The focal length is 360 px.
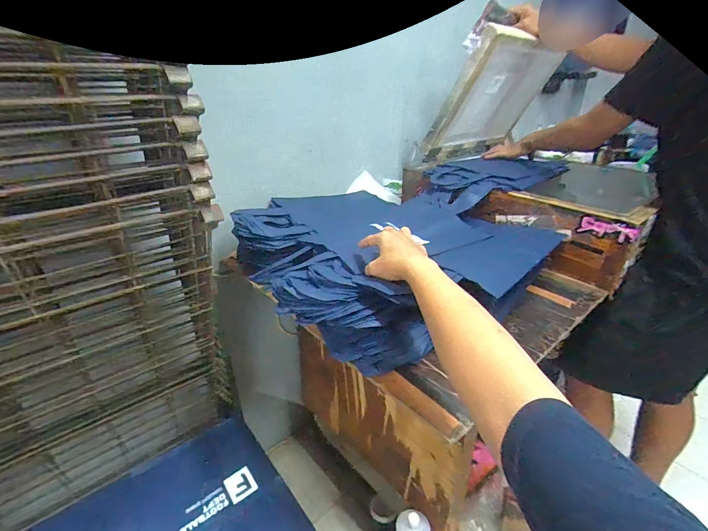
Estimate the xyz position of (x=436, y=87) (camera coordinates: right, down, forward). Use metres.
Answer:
(0.246, -0.533, 1.065)

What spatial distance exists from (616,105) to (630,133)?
31.02 inches

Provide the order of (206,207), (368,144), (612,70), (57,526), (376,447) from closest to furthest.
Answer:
(206,207) → (57,526) → (376,447) → (368,144) → (612,70)

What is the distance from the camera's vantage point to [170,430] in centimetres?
80.8

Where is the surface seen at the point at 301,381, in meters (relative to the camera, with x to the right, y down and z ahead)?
(-0.179, 0.393, 1.202)

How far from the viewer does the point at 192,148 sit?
0.405 meters

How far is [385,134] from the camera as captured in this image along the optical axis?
43.66 inches

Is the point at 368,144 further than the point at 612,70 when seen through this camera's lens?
No

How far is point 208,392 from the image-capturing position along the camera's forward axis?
879 mm

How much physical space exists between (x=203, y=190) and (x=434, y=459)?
73.2 centimetres

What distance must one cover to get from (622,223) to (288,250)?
647mm

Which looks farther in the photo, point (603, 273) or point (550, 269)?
point (550, 269)

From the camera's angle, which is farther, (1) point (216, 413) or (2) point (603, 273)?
(1) point (216, 413)

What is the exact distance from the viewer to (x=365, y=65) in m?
1.001

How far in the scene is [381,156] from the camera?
1135 millimetres

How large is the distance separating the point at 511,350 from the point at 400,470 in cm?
76.5

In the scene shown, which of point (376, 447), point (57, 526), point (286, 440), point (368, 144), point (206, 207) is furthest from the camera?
point (286, 440)

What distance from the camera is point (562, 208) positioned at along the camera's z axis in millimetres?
718

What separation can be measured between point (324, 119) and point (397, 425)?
0.853m

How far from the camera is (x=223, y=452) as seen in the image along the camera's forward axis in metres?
0.808

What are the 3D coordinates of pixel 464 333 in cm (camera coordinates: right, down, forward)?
(11.4, 7.1, 36.8)

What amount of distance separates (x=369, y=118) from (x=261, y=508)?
1.024m

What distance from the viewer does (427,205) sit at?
2.906 ft
